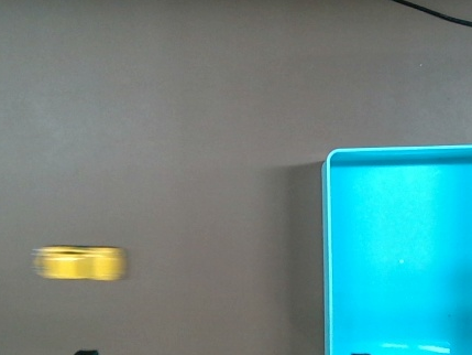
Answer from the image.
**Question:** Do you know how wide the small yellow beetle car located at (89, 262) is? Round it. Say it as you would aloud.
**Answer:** five centimetres

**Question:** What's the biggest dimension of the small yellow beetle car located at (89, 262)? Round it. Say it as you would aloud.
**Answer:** fourteen centimetres

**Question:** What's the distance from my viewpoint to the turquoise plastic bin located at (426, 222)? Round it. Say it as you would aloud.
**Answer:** sixty-one centimetres

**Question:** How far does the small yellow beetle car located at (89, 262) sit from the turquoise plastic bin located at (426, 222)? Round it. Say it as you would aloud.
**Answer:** forty-nine centimetres

